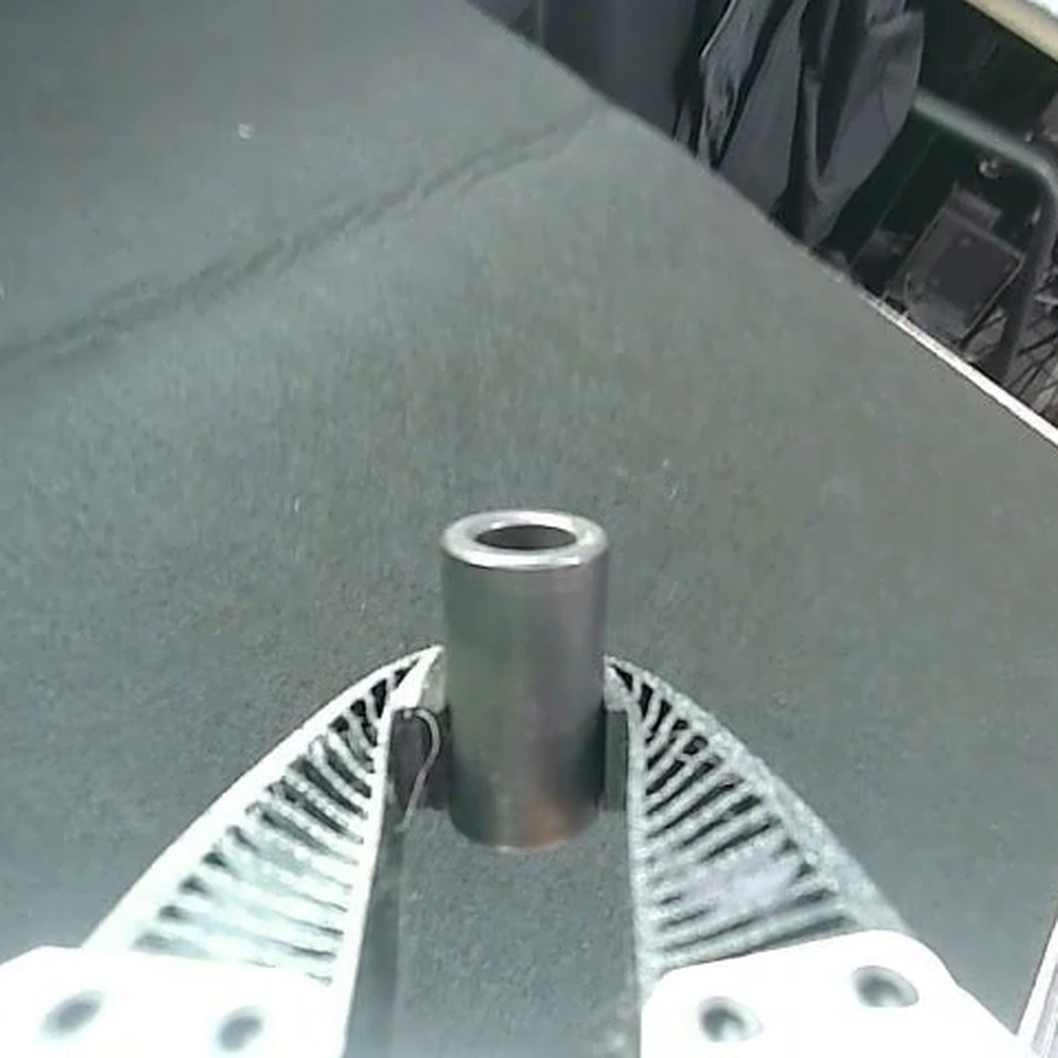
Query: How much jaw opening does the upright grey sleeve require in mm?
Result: Maybe 19 millimeters.
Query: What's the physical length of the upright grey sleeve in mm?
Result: Estimated 42 millimeters.
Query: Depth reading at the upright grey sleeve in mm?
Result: Somewhere near 114 millimeters.
